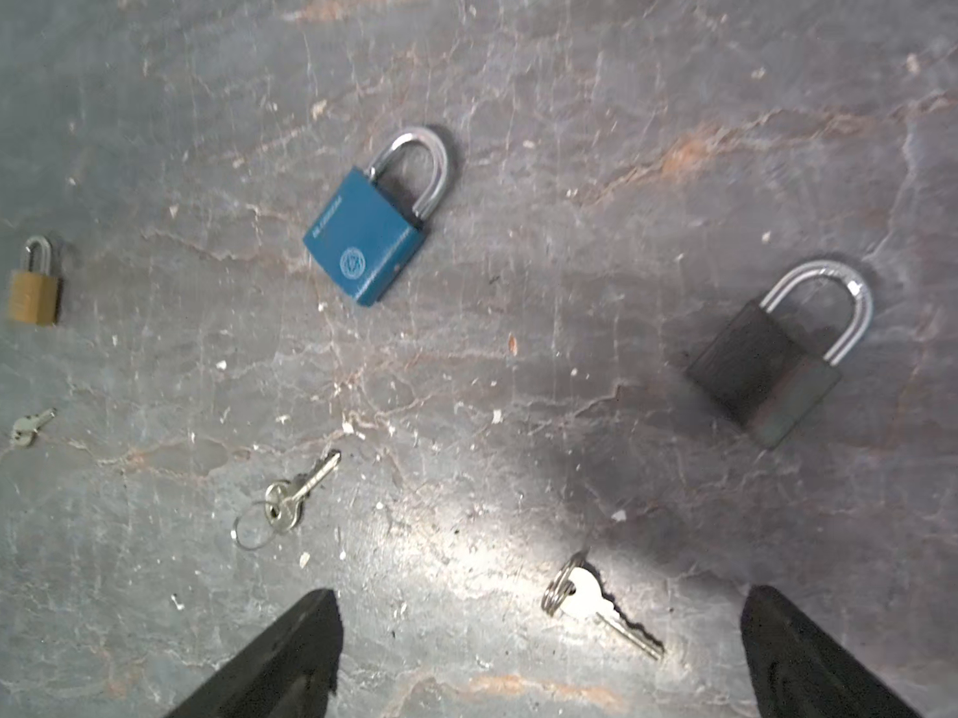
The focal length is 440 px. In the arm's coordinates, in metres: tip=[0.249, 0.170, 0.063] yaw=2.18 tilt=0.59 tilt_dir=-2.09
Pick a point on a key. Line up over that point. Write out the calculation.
Key: at (28, 425)
Spot straight below the gripper: (583, 540)
Offset right in the image: about -0.297 m
Offset up in the image: about 0.032 m
Image right, in the arm's axes = (cos(yaw), sin(yaw)) = (cos(2.18), sin(2.18)) = (-0.572, 0.820)
Image up, in the arm's axes = (-sin(yaw), cos(yaw)) = (-0.820, -0.572)
Move = offset right * image right + offset up * image up = -0.297 * (-0.572, 0.820) + 0.032 * (-0.820, -0.572) = (0.144, -0.262) m
Target = tip + move = (0.249, 0.170) + (0.144, -0.262) = (0.393, -0.092) m
Length of the move = sqrt(0.144^2 + (-0.262)^2) = 0.299 m
Already lined up (within 0.02 m)? 0.299 >= 0.02, so no
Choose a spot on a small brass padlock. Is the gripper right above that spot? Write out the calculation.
Small brass padlock: at (32, 284)
Spot straight below the gripper: (583, 540)
Offset right in the image: about -0.279 m
Offset up in the image: about 0.100 m
Image right, in the arm's axes = (cos(yaw), sin(yaw)) = (cos(2.18), sin(2.18)) = (-0.572, 0.820)
Image up, in the arm's axes = (-sin(yaw), cos(yaw)) = (-0.820, -0.572)
Move = offset right * image right + offset up * image up = -0.279 * (-0.572, 0.820) + 0.100 * (-0.820, -0.572) = (0.078, -0.286) m
Target = tip + move = (0.249, 0.170) + (0.078, -0.286) = (0.327, -0.116) m
Length of the move = sqrt(0.078^2 + (-0.286)^2) = 0.296 m
Lined up (within 0.02 m)? 0.296 >= 0.02, so no
